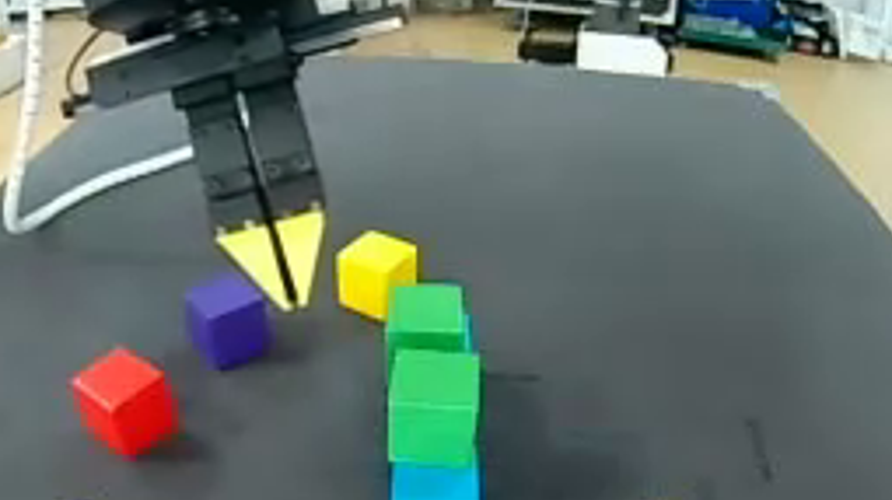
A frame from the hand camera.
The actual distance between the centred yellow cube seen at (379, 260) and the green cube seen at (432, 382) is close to 133mm.
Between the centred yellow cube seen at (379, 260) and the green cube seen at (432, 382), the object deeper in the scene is the centred yellow cube.
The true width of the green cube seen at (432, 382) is 29mm.
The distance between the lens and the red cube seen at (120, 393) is 284mm.
